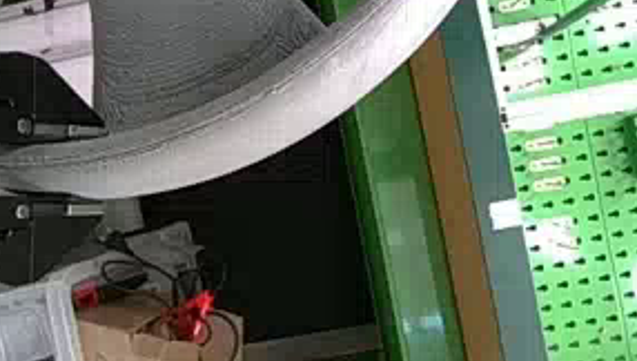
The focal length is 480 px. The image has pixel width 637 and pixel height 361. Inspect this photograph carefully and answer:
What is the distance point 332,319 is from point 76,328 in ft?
2.482

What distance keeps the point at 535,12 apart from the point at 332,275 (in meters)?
0.833

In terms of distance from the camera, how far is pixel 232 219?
127.0 centimetres

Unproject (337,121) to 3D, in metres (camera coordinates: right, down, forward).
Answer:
(0.048, -0.154, 1.258)

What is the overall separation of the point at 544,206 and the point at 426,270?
85.7 centimetres

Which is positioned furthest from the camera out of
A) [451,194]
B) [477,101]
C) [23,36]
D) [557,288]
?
[557,288]

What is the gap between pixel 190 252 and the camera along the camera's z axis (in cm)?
121.9

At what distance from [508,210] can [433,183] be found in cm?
13.1

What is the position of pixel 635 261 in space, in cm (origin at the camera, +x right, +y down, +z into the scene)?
(77.0, 19.7, 120.1)

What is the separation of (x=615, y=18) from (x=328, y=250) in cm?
90.9

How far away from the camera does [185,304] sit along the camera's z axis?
2.539 feet

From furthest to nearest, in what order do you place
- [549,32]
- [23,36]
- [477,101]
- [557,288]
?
[557,288] > [549,32] > [23,36] > [477,101]

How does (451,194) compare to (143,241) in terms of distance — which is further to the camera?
(143,241)

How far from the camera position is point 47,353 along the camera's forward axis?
0.658m

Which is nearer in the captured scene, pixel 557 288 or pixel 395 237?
pixel 395 237

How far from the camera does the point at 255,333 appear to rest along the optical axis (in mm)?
1295

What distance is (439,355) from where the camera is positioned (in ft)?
1.556

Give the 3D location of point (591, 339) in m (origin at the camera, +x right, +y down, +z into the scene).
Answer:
(0.667, 0.390, 1.210)

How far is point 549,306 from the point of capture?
3.971 feet

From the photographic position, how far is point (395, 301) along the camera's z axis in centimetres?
47.6

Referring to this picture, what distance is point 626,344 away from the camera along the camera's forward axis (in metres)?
1.207

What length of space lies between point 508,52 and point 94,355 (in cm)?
109.9

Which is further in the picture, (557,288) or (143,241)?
(557,288)
